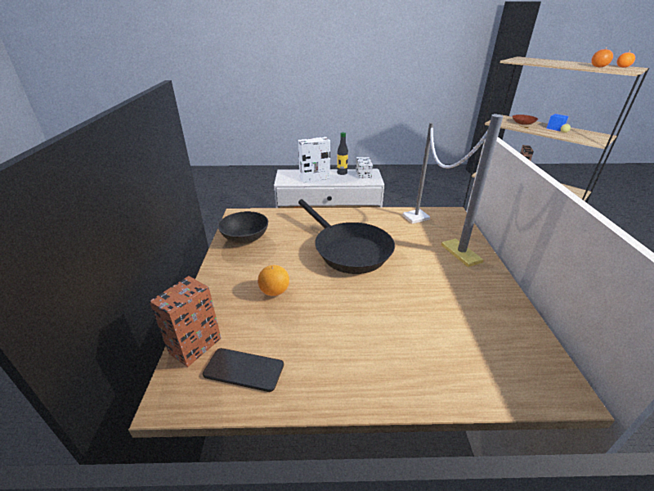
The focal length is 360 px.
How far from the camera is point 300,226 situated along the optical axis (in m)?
1.23

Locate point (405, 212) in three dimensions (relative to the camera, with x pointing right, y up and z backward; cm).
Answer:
(28.2, 12.0, -128.7)

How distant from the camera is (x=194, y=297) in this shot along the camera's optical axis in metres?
0.71

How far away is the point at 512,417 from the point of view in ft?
2.19

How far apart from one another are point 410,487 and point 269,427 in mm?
371

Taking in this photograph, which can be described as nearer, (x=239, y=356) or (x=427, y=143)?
(x=239, y=356)

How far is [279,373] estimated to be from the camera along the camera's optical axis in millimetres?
736

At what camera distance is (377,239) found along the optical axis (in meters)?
1.14

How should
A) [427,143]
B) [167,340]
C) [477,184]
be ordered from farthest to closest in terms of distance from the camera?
[427,143] > [477,184] > [167,340]

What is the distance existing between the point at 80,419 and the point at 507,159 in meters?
1.23

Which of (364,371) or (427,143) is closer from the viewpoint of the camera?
(364,371)

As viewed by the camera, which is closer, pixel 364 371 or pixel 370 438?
pixel 364 371

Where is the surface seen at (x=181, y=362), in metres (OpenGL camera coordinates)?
(-0.309, -0.248, -0.759)

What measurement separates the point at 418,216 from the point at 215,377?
85.4 cm

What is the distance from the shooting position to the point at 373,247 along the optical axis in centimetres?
112.1

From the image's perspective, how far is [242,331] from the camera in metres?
0.84

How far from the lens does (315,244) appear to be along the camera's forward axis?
106.2cm

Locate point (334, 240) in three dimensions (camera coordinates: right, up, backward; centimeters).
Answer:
(2.5, 1.5, -115.1)

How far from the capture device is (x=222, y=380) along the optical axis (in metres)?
0.72

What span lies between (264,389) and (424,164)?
33.10 inches

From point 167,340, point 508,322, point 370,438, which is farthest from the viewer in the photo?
point 370,438

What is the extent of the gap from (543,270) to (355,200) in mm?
1179

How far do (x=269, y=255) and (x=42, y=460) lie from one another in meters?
1.18
